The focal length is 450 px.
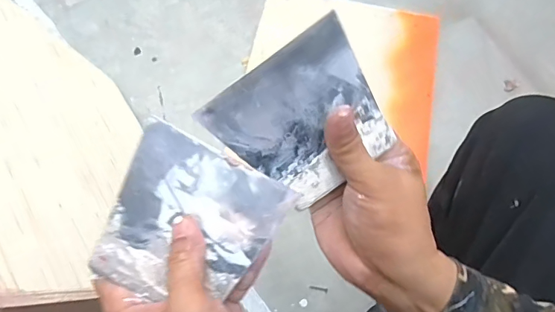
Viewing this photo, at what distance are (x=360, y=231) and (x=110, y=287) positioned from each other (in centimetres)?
15.9

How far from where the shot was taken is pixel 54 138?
1.632 ft

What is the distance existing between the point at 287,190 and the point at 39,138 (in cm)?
29.5

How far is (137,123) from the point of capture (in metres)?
0.84

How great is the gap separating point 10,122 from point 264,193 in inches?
10.84

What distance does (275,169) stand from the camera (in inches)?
12.51

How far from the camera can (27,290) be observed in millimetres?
311

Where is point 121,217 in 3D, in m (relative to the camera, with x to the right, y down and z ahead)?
(-0.098, 0.039, 0.298)

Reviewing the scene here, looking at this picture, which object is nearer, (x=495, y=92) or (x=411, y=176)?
(x=411, y=176)

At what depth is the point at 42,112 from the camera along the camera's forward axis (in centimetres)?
51.6

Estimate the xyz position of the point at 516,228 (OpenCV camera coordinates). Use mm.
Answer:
(219, 66, 405)

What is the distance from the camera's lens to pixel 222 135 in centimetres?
30.7

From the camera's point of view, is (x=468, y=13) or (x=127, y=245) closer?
(x=127, y=245)

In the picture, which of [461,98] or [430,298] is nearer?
[430,298]

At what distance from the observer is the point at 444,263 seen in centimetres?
30.5

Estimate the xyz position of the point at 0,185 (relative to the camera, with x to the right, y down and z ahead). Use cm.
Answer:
(-21.1, 2.2, 36.1)

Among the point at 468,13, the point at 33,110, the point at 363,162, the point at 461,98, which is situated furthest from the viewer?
the point at 468,13

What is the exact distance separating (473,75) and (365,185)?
0.73 meters

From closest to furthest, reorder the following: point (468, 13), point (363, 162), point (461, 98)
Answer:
point (363, 162) → point (461, 98) → point (468, 13)

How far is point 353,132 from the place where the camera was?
292mm

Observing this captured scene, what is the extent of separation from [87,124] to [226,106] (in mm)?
382

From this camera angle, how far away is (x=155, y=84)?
0.90 metres

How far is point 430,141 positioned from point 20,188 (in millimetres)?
702
